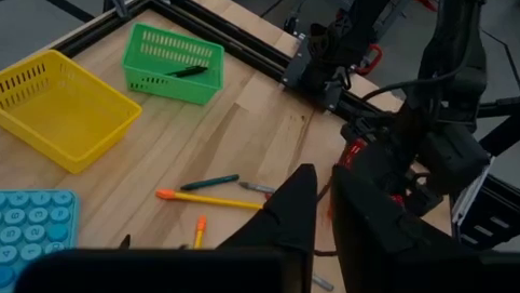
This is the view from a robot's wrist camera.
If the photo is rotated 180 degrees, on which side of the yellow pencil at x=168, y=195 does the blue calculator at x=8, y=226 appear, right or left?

Right

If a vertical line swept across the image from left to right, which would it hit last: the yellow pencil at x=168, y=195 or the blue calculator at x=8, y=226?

The yellow pencil

